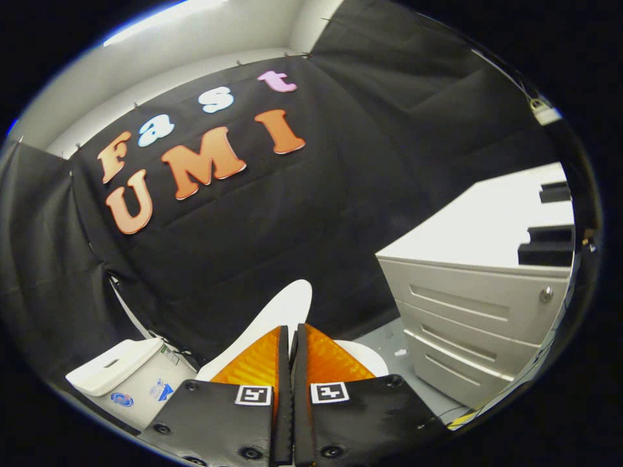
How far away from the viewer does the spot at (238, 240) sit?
94.5 cm
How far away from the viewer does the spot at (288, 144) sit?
97.9 cm
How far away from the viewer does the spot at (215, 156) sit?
90.3 cm
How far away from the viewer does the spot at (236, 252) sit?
94.7 cm
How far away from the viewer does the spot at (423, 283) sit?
33.3 cm
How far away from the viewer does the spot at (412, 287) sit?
37.8 cm
